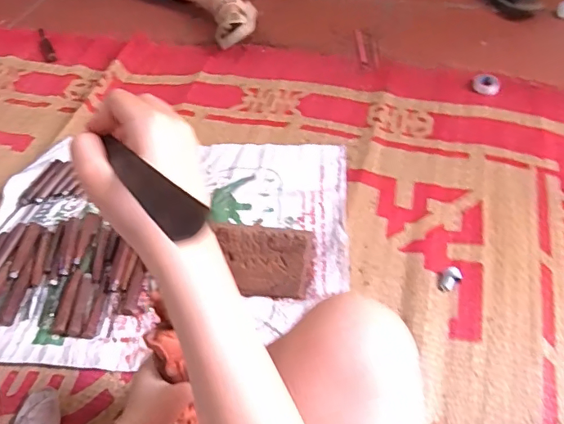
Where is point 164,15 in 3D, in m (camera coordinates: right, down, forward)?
(-0.333, -0.557, 1.391)

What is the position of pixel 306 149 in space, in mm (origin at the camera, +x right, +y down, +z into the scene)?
(49, -127, 999)

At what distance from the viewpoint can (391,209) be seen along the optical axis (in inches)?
34.85

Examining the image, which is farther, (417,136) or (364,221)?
(417,136)

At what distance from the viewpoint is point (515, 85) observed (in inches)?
42.26

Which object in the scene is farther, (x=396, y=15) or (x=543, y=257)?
(x=396, y=15)

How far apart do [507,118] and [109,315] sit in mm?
855

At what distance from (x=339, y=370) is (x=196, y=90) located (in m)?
0.97

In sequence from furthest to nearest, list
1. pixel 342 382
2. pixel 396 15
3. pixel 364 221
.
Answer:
pixel 396 15, pixel 364 221, pixel 342 382

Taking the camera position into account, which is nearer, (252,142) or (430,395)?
(430,395)

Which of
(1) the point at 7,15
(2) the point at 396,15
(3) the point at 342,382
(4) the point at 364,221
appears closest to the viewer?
(3) the point at 342,382

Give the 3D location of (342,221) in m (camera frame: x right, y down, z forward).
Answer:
(0.108, 0.017, 0.868)

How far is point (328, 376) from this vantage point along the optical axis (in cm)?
32.3

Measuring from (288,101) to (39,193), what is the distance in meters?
0.55

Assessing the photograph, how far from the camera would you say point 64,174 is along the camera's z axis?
982mm

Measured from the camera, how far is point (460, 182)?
91.3 centimetres

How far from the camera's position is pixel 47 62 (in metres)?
1.28

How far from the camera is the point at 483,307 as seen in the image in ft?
2.46

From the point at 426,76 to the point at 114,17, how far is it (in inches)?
35.95

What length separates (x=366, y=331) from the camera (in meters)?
0.34

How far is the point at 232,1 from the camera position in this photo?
3.934 feet

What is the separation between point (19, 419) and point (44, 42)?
1.04m

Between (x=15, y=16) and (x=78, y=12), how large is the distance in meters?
0.24
